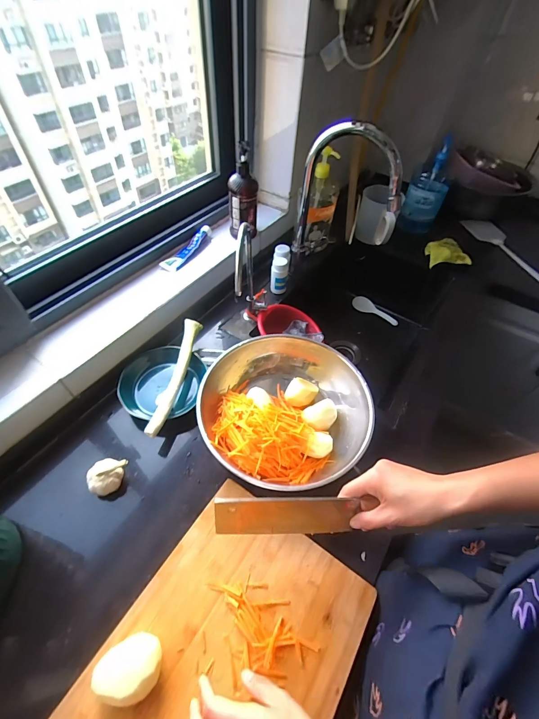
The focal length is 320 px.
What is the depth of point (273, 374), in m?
0.565
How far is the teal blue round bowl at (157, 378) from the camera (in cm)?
65.0
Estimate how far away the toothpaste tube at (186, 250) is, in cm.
78.9
